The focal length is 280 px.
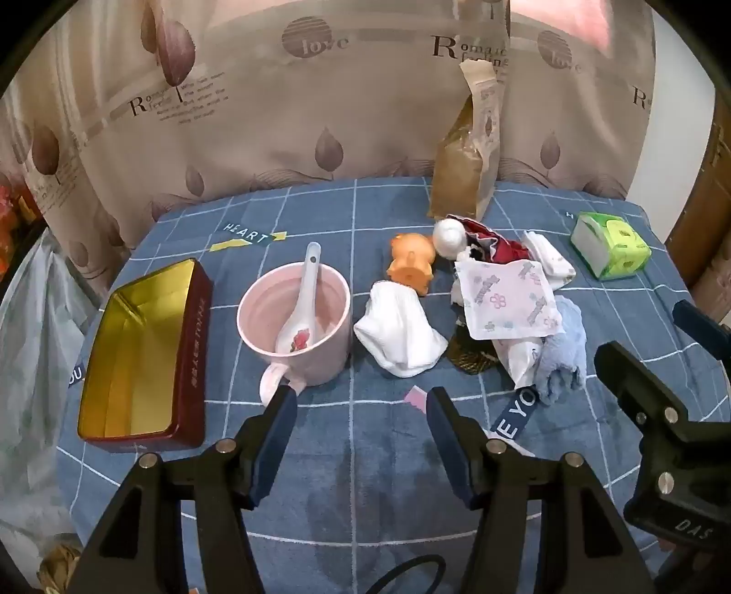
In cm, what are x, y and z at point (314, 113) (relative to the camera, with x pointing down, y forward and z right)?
(-34.4, 38.1, -7.9)

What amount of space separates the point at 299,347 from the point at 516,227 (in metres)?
0.369

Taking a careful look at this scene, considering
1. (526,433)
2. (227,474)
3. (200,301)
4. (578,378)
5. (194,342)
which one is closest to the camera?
(227,474)

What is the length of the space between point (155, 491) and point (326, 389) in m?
0.208

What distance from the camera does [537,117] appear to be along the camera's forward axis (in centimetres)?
34.7

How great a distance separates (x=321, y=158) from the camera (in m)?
0.456

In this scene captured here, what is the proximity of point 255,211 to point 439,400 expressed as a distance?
1.542 feet

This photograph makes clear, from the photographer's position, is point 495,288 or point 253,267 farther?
point 253,267

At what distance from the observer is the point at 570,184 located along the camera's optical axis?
451mm

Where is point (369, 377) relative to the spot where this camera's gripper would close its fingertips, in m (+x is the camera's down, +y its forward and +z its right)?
(0.023, 0.128, 0.009)

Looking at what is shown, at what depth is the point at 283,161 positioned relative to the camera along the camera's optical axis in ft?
1.485

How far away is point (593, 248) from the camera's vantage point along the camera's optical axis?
300 mm

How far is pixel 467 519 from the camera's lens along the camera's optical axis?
17.0 centimetres

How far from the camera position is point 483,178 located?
0.317 metres

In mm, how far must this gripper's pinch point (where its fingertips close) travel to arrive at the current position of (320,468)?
126

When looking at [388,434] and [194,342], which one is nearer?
[388,434]

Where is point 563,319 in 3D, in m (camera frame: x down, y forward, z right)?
(0.003, 0.215, 0.192)

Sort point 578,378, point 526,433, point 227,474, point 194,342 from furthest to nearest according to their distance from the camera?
point 194,342 > point 526,433 > point 578,378 > point 227,474

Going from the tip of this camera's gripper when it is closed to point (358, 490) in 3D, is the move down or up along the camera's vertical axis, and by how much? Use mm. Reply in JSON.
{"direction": "down", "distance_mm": 106}

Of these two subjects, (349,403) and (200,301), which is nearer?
(349,403)

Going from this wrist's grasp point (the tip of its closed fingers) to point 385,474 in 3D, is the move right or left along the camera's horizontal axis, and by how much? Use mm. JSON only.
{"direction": "right", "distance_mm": 21}

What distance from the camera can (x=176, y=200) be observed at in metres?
0.495

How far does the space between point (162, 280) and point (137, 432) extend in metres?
0.214

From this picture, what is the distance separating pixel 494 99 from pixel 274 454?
490mm

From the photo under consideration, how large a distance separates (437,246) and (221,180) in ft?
1.462

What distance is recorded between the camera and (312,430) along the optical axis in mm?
231

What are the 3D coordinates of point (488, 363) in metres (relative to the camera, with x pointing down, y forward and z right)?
(0.047, 0.250, 0.124)
